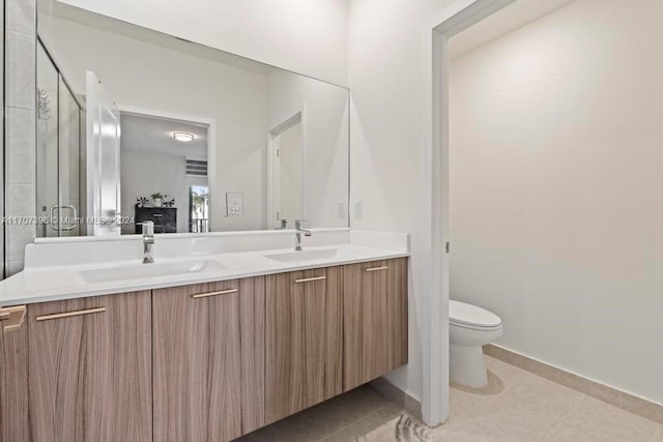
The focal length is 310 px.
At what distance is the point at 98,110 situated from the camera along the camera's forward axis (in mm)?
1401

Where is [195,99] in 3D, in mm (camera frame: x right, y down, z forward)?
(-739, -658, 1685)

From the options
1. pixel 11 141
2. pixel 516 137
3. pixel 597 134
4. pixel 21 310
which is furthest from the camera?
pixel 516 137

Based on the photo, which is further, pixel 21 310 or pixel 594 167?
pixel 594 167

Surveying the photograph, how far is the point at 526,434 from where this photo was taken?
1508 mm

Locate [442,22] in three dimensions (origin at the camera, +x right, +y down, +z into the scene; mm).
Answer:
(542, -968, 1512)

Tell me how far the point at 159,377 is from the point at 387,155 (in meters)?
1.53

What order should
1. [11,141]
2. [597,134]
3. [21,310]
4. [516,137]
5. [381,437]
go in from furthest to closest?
[516,137], [597,134], [381,437], [11,141], [21,310]

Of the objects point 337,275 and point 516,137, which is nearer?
point 337,275

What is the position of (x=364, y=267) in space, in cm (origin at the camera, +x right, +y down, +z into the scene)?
(16, 24, 157)

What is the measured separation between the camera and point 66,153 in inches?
54.1

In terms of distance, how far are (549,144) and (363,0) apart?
1.56 m

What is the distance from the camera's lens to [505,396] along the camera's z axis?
5.98 ft

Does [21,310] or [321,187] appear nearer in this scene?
[21,310]

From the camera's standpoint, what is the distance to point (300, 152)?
82.0 inches

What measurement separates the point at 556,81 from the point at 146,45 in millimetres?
2438

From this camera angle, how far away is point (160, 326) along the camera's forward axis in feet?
3.37

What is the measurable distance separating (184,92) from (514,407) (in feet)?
8.16

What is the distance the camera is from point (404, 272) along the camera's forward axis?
173 cm

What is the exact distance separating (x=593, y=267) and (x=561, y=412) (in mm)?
846

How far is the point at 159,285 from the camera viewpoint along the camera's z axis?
3.33 feet

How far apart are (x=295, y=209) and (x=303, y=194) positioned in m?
0.12

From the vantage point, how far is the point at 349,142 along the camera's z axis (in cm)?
216
